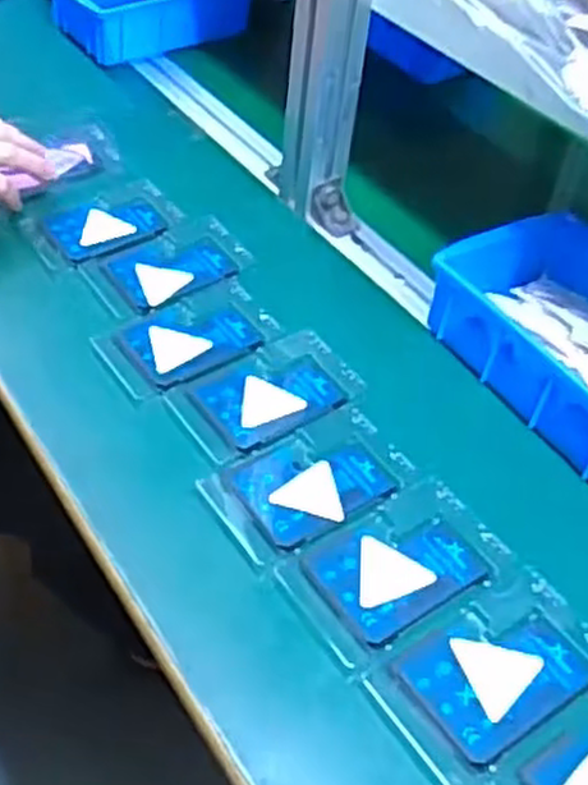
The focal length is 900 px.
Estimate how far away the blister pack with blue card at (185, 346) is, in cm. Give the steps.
Endpoints: (111, 370), (262, 309)
True size ≈ 12.0 cm
Apparent size = √((262 − 111)² + (370 − 309)²) = 163 px
Depth = focal length × true size ÷ apparent size = 900 × 12.0 ÷ 163 = 66.3 cm
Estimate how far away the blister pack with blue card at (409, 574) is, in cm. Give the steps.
Endpoints: (307, 619), (476, 526)
True size ≈ 11.2 cm
Apparent size = √((476 − 307)² + (619 − 526)²) = 193 px
Depth = focal length × true size ÷ apparent size = 900 × 11.2 ÷ 193 = 52.2 cm
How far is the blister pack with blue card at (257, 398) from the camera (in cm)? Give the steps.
Endpoints: (180, 423), (330, 354)
True size ≈ 11.5 cm
Apparent size = √((330 − 180)² + (423 − 354)²) = 165 px
Depth = focal length × true size ÷ apparent size = 900 × 11.5 ÷ 165 = 62.7 cm
